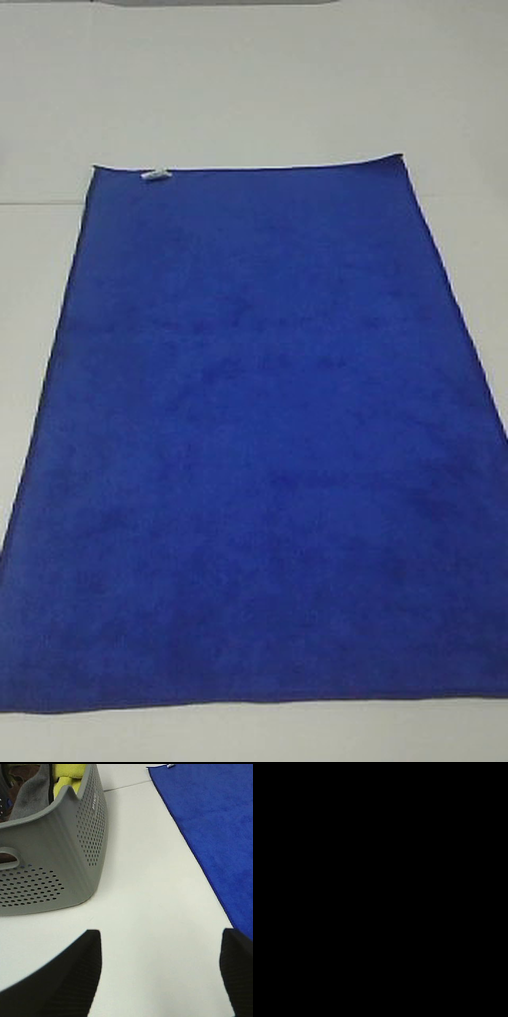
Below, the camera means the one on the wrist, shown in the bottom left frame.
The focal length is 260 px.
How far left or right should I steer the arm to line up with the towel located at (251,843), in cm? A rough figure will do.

Right: 18 cm.

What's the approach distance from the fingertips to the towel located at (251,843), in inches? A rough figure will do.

16 in.

